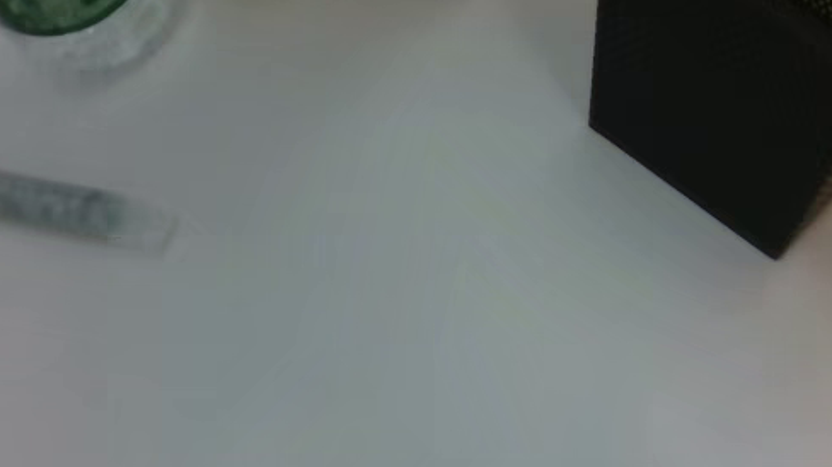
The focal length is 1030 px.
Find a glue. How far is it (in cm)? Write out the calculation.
Pixel: (28, 198)
Opposite edges: (25, 227), (36, 177)
Apparent size = √((36 - 25)² + (227 - 177)²) = 51 px
Physical size ≈ 1.6 cm
Depth = focal length · physical size / apparent size = 1030 · 1.6 / 51 = 32.3 cm
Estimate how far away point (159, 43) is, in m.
0.344
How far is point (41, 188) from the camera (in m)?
0.320
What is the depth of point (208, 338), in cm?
31.1
